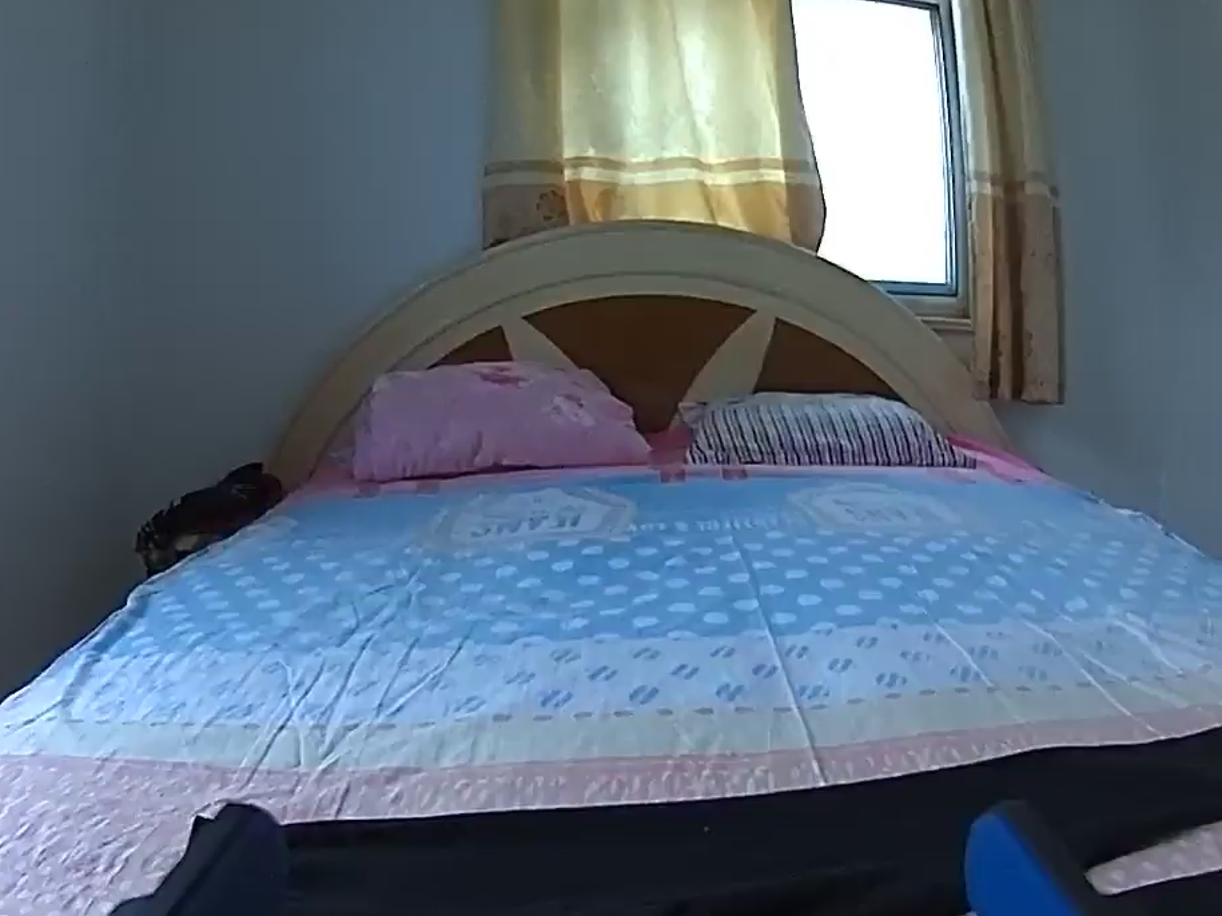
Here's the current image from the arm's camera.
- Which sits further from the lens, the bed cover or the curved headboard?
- The curved headboard.
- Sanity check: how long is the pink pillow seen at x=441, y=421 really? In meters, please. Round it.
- 0.6 m.
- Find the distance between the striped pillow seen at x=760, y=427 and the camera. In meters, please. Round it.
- 1.7 m.
